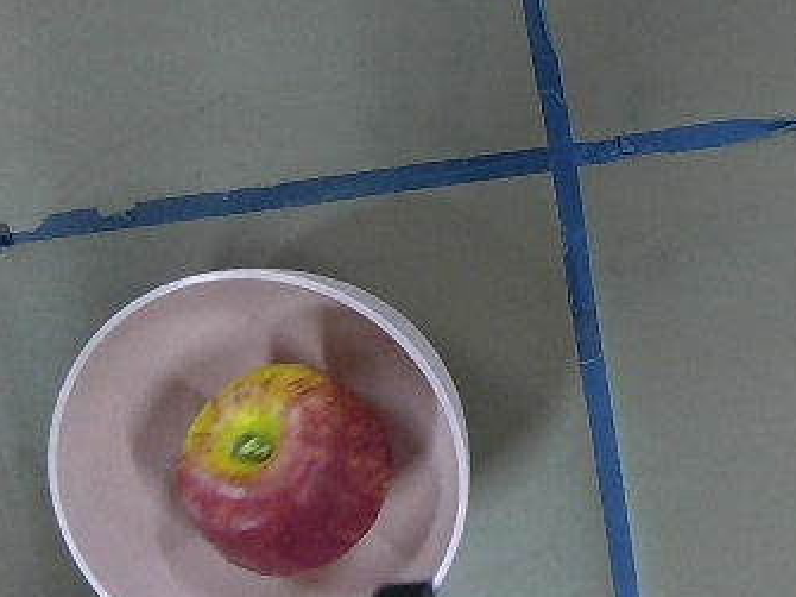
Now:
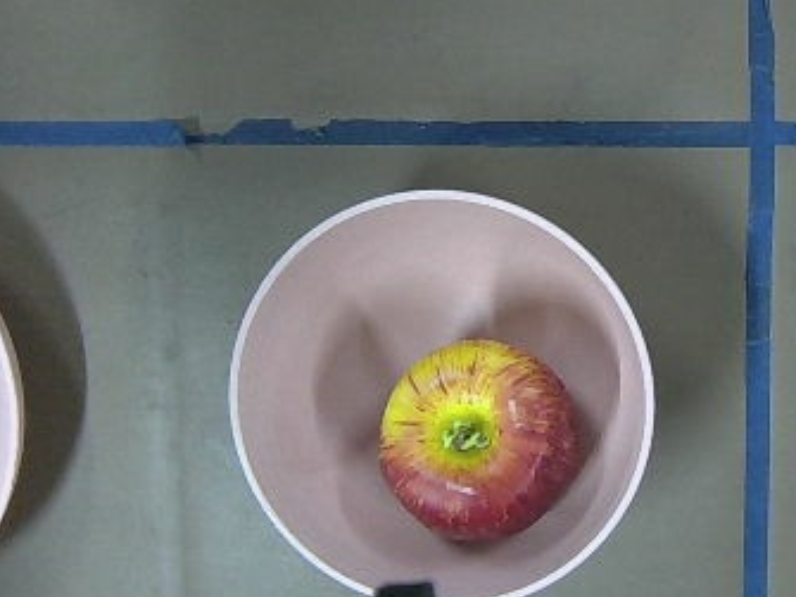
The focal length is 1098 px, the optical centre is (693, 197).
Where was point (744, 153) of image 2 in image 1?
[548, 178]
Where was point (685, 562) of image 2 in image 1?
[555, 582]
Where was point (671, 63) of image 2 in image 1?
[459, 99]
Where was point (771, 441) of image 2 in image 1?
[619, 454]
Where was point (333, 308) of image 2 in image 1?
[157, 391]
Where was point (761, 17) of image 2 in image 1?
[541, 42]
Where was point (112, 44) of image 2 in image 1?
out of view
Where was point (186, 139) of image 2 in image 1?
out of view
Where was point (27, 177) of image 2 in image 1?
out of view
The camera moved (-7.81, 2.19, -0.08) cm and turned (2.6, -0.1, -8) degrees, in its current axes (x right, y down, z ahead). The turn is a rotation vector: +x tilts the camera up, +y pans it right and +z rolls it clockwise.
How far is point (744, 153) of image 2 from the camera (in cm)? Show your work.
Match in image 1: (548, 178)
Lens distortion: small
Corrected for the turn = (548, 178) rotated by (-2.6, 0.1, 8) degrees = (551, 208)
Parallax in x = 551 - 744 = -193 px
Pixels from centre = 551 - 693 = -142 px
Depth = (focal length * move right - pixels from centre * move ahead) / parallax = (1098 * (-7.81) - (-142) * (-0.08)) / (-193) = (-8575.38 - 11.36) / (-193) = -8586.74 / (-193) = 44.5 cm
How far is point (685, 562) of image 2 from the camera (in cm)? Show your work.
Match in image 1: (555, 582)
Lens distortion: small
Corrected for the turn = (555, 582) rotated by (-2.6, 0.1, 8) degrees = (498, 615)
Parallax in x = 498 - 685 = -187 px
Pixels from centre = 498 - 693 = -195 px
Depth = (focal length * move right - pixels from centre * move ahead) / parallax = (1098 * (-7.81) - (-195) * (-0.08)) / (-187) = (-8575.38 - 15.6) / (-187) = -8590.98 / (-187) = 45.9 cm
